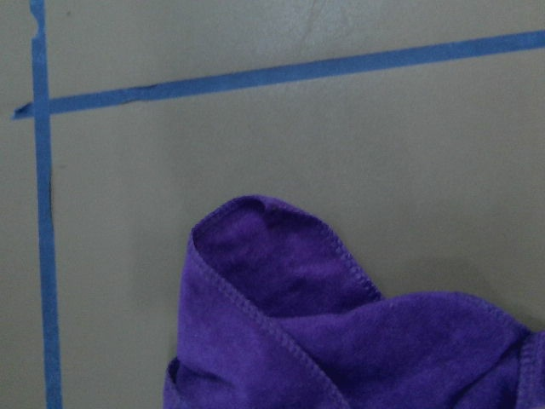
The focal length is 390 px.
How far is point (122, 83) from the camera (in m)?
0.232
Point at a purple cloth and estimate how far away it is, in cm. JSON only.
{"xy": [286, 327], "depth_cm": 19.5}
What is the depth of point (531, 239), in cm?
20.4
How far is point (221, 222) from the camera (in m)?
0.214
